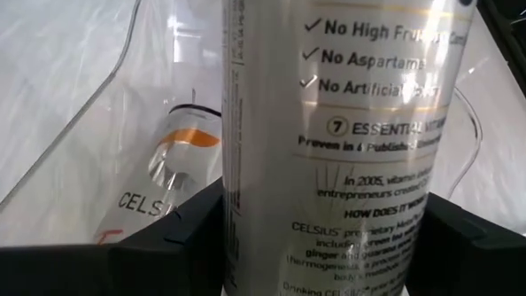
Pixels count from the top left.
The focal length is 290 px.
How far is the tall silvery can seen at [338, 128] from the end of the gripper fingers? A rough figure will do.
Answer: That's about 2 in.
